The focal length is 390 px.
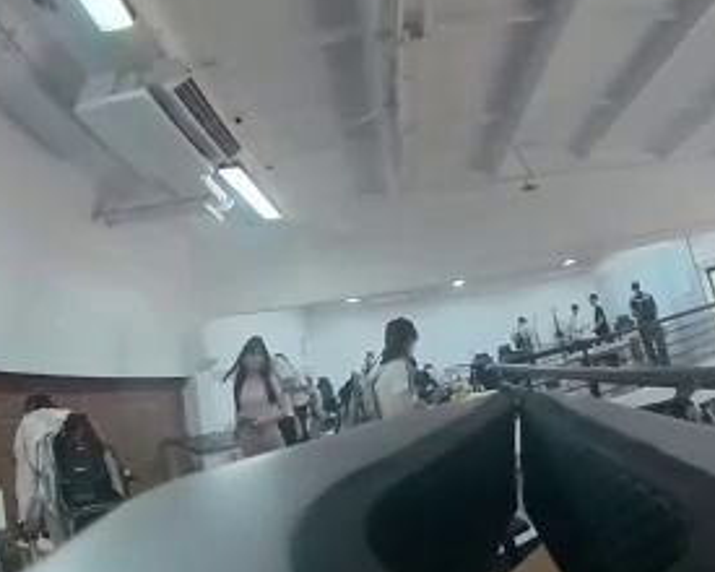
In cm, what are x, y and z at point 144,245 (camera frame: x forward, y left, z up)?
(396.3, 209.8, 32.5)

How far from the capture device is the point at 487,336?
521.0 cm

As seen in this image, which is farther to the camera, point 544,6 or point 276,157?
point 276,157

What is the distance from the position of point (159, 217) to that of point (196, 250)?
2.419 ft

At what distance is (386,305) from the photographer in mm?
5186

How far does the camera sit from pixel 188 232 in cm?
472.3

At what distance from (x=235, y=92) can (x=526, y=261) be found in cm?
347.2

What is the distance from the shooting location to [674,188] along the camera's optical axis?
155.68 inches

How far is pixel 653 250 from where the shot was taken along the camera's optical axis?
423.5 cm

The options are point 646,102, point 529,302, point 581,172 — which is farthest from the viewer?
point 529,302

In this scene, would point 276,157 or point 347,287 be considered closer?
point 276,157

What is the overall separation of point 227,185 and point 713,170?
5988mm

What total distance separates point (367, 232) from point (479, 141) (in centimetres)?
165.4

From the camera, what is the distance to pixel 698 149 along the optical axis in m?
3.694

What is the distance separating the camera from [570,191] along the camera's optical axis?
13.922 feet

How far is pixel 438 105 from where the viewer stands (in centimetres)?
316.0

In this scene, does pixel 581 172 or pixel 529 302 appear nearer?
pixel 581 172

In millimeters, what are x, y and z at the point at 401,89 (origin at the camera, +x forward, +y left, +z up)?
(2603, -249, 1384)

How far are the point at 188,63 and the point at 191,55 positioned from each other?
7.7cm

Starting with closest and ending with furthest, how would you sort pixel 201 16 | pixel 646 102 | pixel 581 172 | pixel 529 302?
pixel 201 16
pixel 646 102
pixel 581 172
pixel 529 302

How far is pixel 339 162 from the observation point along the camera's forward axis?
3956 mm

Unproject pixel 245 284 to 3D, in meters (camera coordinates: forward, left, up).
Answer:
(4.782, 1.278, -0.001)

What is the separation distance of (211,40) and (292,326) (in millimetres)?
3416
